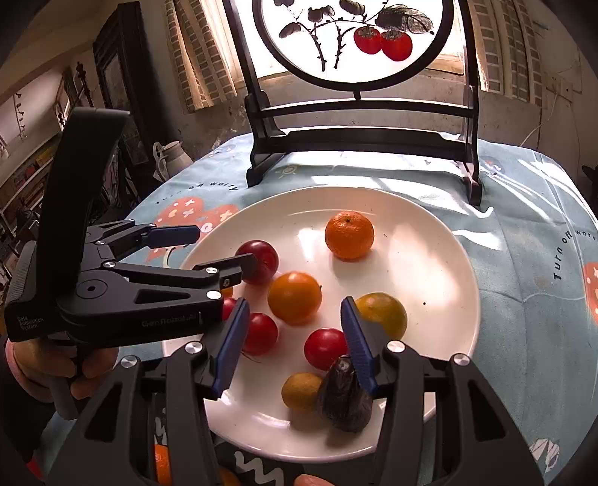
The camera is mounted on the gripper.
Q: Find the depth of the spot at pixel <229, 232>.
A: Looks like 245 mm.
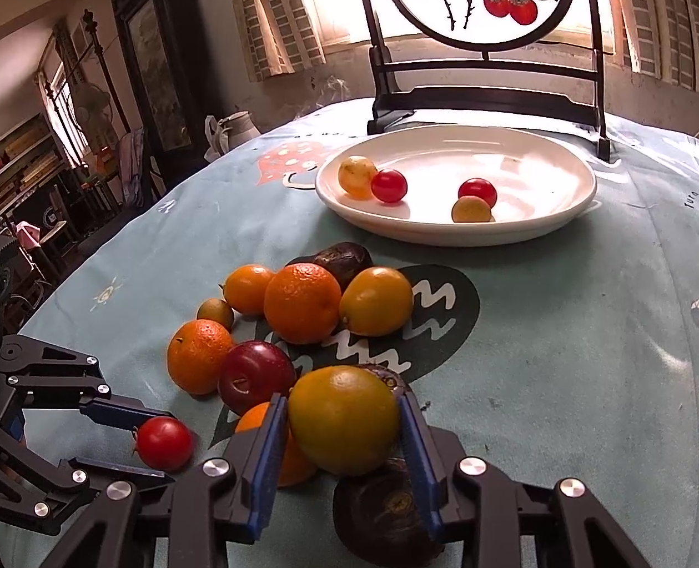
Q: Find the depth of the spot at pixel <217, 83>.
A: Looks like 1387 mm.
